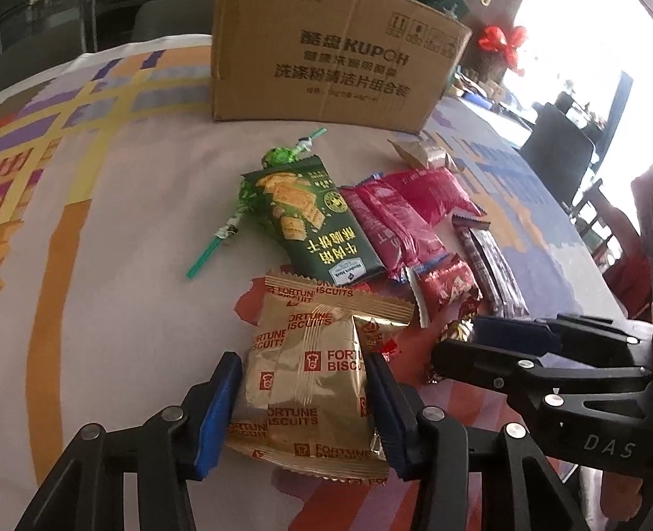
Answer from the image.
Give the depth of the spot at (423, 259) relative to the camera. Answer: Somewhere near 177mm.
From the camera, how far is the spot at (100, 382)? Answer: Maybe 95mm.
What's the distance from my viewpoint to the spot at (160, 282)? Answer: 133mm.
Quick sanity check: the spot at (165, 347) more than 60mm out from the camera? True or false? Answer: True
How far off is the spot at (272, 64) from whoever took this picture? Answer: 196mm from the camera.
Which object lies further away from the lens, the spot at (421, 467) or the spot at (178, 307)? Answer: The spot at (178, 307) is farther.
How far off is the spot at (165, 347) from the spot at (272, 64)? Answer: Roughly 221mm in a straight line.
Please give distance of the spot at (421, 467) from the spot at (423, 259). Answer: ~134mm
